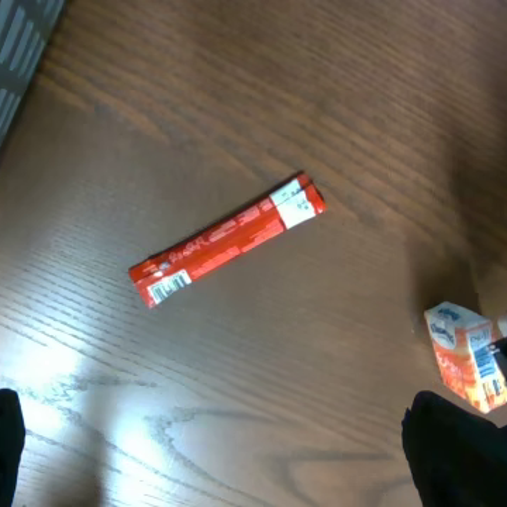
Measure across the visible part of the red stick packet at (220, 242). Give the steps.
Real size ≈ 15.7 cm
Opposite edges: (137, 289), (315, 190)
Size in pixels = √((315 − 137)² + (289 − 190)²) = 204 px
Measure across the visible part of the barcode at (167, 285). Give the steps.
Real size ≈ 3.3 cm
Opposite edges: (151, 296), (186, 273)
Size in pixels = √((186 − 151)² + (296 − 273)²) = 42 px
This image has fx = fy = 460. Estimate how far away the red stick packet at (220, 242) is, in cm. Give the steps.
Depth = focal length × real size / size in pixels = 460 × 15.7 / 204 = 35.4 cm
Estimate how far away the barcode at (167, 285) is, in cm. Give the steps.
Depth = focal length × real size / size in pixels = 460 × 3.3 / 42 = 36.1 cm
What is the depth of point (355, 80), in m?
0.348
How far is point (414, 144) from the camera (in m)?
0.362
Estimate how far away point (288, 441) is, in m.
0.398
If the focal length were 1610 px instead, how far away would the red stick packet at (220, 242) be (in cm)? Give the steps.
Depth = focal length × real size / size in pixels = 1610 × 15.7 / 204 = 123.9 cm
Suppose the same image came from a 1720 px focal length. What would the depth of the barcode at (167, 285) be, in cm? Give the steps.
Depth = focal length × real size / size in pixels = 1720 × 3.3 / 42 = 135.1 cm
